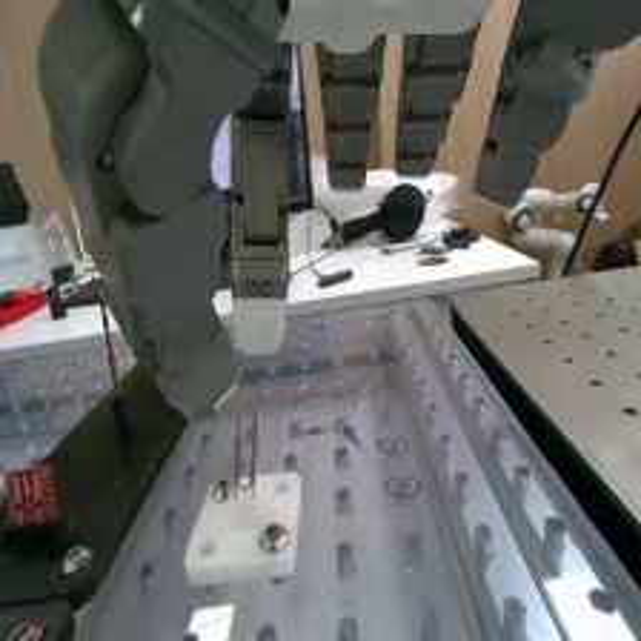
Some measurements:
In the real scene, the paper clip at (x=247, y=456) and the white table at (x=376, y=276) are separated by 0.54 m, point to point.
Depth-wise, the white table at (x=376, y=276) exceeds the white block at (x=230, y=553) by 0.57 m.
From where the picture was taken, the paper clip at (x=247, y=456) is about 0.20 m away.
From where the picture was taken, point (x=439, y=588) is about 0.12 m away.
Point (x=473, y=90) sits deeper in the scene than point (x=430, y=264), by 1.55 m.
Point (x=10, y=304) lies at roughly 0.86 m from the camera.
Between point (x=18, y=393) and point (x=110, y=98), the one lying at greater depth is point (x=18, y=393).
